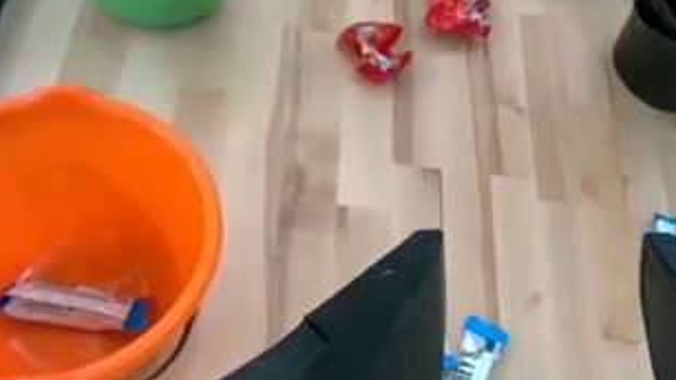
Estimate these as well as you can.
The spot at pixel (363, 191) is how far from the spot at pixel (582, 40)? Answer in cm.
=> Somewhere around 30.3 centimetres.
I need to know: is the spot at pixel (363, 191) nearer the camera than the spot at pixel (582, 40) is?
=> Yes.
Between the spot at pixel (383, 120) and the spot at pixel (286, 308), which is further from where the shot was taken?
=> That would be the spot at pixel (383, 120).
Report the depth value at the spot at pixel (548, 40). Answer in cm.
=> Somewhere near 70.1 centimetres.
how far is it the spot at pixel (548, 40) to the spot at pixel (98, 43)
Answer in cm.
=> The distance is about 41.3 centimetres.
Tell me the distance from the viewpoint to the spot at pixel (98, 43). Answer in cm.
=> It's 61.3 centimetres away.
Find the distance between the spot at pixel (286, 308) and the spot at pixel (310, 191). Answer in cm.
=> Straight line: 9.7 centimetres.
